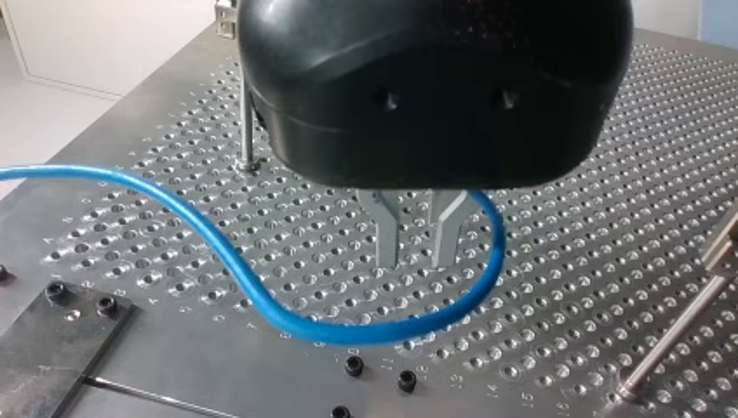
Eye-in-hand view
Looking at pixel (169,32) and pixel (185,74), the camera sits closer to pixel (185,74).
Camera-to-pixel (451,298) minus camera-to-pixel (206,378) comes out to 6 cm.
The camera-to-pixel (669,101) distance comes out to 60 cm.
